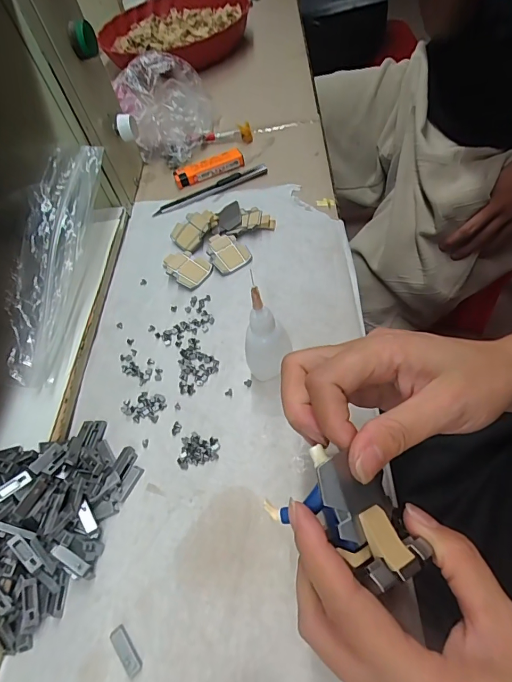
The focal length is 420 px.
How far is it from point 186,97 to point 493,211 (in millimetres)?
423

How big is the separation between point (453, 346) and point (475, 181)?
469 millimetres

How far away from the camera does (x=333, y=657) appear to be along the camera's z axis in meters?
0.167

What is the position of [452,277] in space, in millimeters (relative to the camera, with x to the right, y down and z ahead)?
(298, -97, 637)

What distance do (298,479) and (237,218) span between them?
0.253 metres

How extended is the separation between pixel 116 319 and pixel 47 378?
8.3cm

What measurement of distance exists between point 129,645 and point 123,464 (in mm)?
102

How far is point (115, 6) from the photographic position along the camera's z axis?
68.3cm

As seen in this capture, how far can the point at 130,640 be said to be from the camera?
0.759 ft

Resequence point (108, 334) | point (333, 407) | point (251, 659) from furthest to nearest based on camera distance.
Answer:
point (108, 334)
point (251, 659)
point (333, 407)

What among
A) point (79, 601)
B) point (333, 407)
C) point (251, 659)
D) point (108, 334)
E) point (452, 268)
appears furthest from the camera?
point (452, 268)

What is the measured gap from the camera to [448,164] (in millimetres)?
572

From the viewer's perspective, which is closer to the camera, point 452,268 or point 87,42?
point 87,42

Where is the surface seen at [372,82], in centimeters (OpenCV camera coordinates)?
(19.5, -43.0, 69.8)

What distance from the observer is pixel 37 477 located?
267 mm

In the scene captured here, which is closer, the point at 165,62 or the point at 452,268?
the point at 165,62

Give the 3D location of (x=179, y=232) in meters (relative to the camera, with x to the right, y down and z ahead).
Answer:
(-0.075, -0.106, 0.410)

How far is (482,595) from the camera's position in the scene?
16.1 centimetres

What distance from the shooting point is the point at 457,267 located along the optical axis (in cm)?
62.9

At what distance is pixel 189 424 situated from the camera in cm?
30.1

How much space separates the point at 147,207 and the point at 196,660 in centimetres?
40.1

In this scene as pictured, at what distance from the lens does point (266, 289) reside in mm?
365
